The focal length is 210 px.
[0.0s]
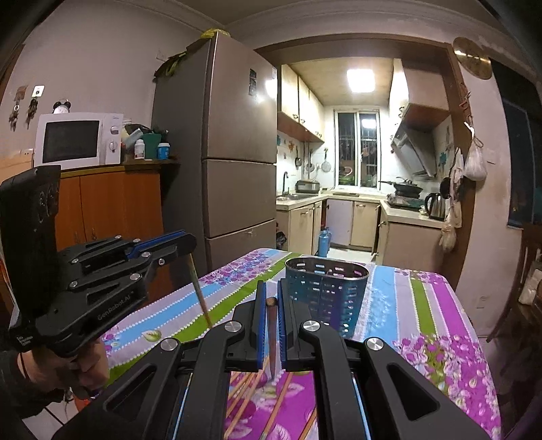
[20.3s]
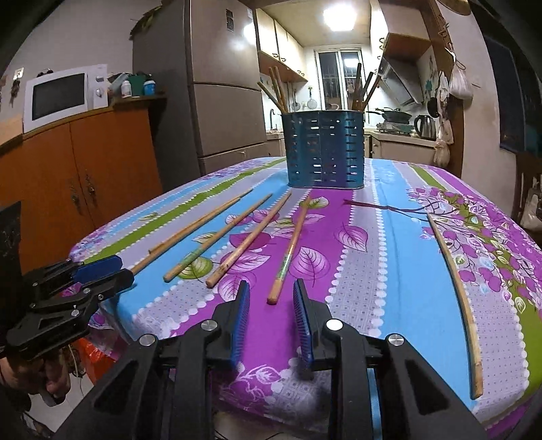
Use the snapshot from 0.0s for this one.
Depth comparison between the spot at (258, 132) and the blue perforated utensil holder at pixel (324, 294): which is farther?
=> The spot at (258, 132).
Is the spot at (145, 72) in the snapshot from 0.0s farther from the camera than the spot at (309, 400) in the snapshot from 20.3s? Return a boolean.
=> True
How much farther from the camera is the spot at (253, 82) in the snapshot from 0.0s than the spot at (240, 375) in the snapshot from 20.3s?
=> 0.835 m.
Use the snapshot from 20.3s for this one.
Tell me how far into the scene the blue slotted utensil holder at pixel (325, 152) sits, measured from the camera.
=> 0.330 m.
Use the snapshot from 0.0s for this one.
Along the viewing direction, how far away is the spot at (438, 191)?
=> 1.433 m.
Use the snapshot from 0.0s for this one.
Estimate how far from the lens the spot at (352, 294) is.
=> 0.317 m.
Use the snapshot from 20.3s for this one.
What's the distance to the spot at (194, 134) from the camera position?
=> 0.801 m.
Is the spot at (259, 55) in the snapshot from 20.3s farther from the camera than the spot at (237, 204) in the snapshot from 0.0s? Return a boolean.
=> True
